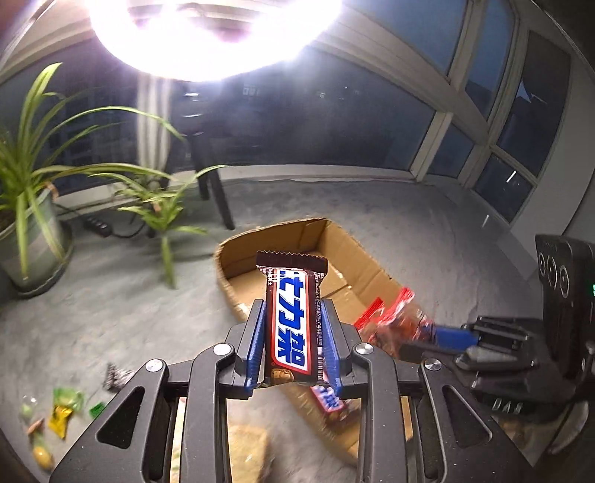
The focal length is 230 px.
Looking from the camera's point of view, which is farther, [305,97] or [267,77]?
[305,97]

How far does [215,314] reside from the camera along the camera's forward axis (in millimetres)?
238

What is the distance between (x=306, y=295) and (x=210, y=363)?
6.0 centimetres

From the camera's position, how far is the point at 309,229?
0.31m

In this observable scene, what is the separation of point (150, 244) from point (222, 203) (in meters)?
0.12

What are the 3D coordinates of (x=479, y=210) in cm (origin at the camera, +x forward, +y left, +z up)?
(88.7, -96.5, 18.9)

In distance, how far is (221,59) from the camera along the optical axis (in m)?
0.17

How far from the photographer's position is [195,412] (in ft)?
0.16

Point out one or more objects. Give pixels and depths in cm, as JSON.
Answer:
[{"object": "open cardboard box", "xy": [241, 256], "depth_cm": 26.2}, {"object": "brown chocolate bar", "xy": [291, 316], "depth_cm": 10.7}, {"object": "dark stand leg", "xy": [221, 201], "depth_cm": 30.9}]

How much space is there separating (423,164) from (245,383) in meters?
0.94

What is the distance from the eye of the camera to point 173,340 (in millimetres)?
201

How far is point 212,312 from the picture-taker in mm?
238

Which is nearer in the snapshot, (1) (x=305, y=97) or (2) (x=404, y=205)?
(1) (x=305, y=97)

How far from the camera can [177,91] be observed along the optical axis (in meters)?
0.27

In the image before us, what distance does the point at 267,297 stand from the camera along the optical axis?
0.369 feet

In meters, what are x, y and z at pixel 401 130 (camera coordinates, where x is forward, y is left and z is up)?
(0.619, -0.356, 0.382)

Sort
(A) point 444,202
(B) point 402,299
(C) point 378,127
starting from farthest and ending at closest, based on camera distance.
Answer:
(A) point 444,202 > (C) point 378,127 > (B) point 402,299

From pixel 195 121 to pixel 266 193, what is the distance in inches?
9.15
